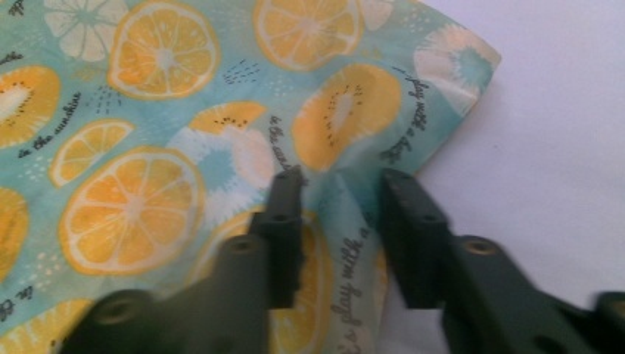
The spot at (263, 229) is how far from the camera, in mm? Digits only.
=> 73
Of the spot at (503, 146) and the spot at (196, 273), which lies nearer to the camera?
=> spot at (196, 273)
Tell me the distance between the camera and the spot at (575, 120). Answer in mm. Digits only.
=> 128
Range to the spot at (531, 80), in mm? Digits only.
=> 140
